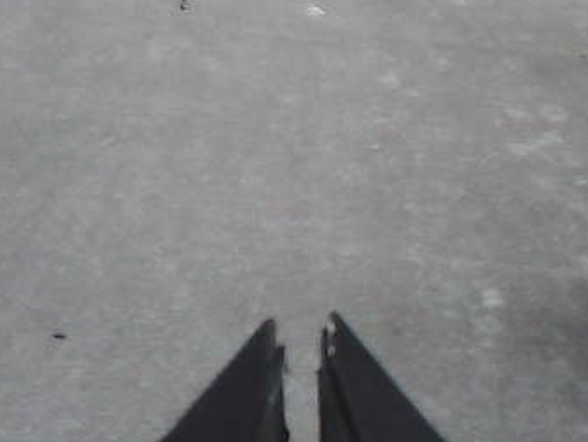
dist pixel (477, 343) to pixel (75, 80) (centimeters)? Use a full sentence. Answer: A straight line from pixel (477, 343) to pixel (75, 80) would be 22.2 cm long.
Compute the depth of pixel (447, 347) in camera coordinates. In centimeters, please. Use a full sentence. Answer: Pixel (447, 347) has a depth from the camera of 27.4 cm.
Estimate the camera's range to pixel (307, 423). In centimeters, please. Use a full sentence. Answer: The distance between the lens and pixel (307, 423) is 24.3 cm.
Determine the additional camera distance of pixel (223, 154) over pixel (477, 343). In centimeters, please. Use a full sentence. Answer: The range offset of pixel (223, 154) beyond pixel (477, 343) is 6.6 cm.
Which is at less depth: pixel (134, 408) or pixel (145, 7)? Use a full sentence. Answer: Measured from the camera, the closer of pixel (134, 408) and pixel (145, 7) is pixel (134, 408).
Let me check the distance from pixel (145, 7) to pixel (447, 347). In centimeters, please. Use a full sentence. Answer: The actual distance between pixel (145, 7) and pixel (447, 347) is close to 27.0 cm.
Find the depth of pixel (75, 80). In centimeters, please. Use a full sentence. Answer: The estimated depth of pixel (75, 80) from the camera is 37.3 cm.
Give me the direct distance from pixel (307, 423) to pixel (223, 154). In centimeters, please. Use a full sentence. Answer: The distance from pixel (307, 423) to pixel (223, 154) is 13.8 cm.
